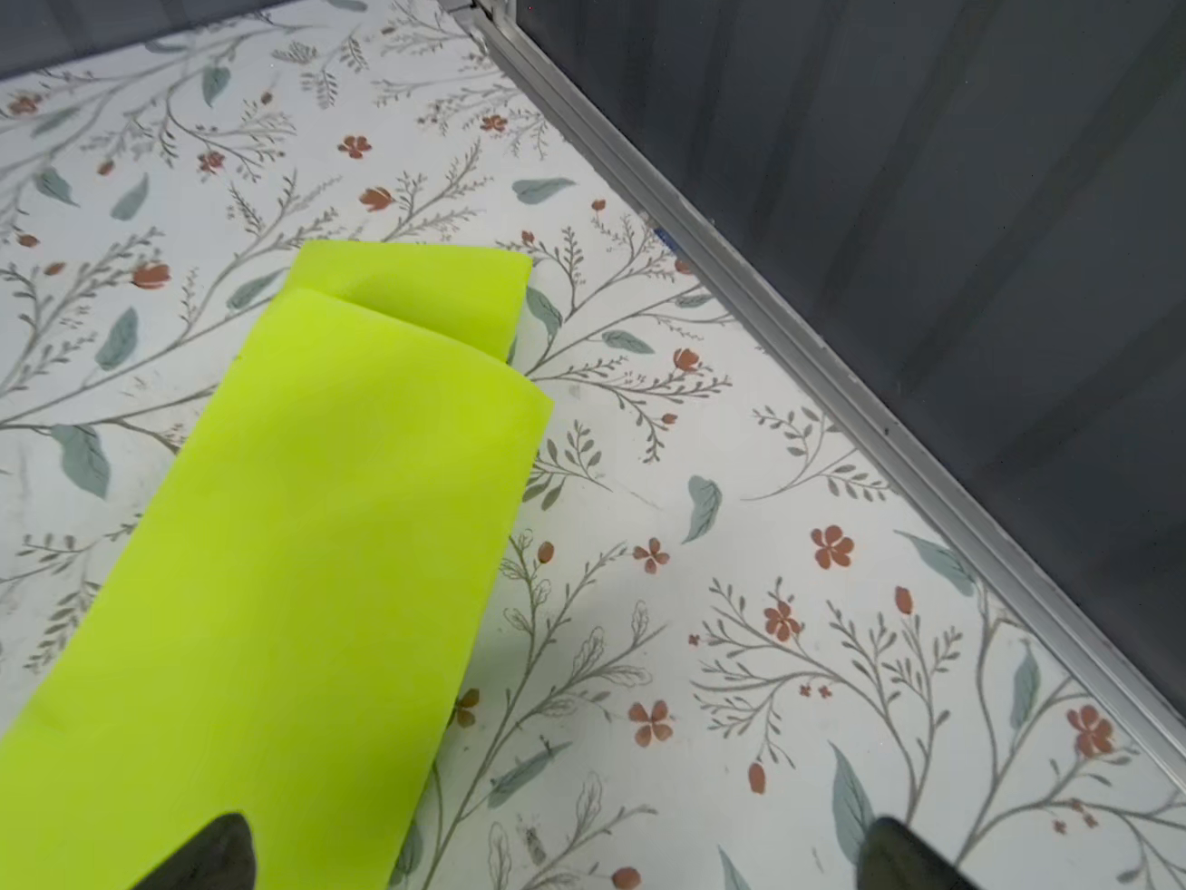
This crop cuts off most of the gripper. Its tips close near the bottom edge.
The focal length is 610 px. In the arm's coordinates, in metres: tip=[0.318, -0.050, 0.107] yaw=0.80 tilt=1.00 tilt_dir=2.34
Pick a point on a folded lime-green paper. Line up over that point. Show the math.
Folded lime-green paper: pixel (299, 581)
Spot straight below the gripper: (547, 869)
Offset right in the image: about -0.081 m
Offset up in the image: about 0.073 m
Image right, in the arm's axes = (cos(yaw), sin(yaw)) = (cos(0.80), sin(0.80)) = (0.697, 0.717)
Image up, in the arm's axes = (-sin(yaw), cos(yaw)) = (-0.717, 0.697)
Move = offset right * image right + offset up * image up = -0.081 * (0.697, 0.717) + 0.073 * (-0.717, 0.697) = (-0.109, -0.007) m
Target = tip + move = (0.318, -0.050) + (-0.109, -0.007) = (0.209, -0.057) m
Distance to move = sqrt((-0.109)^2 + (-0.007)^2) = 0.109 m
Lined up before the move (within 0.02 m)? 0.109 >= 0.02, so no
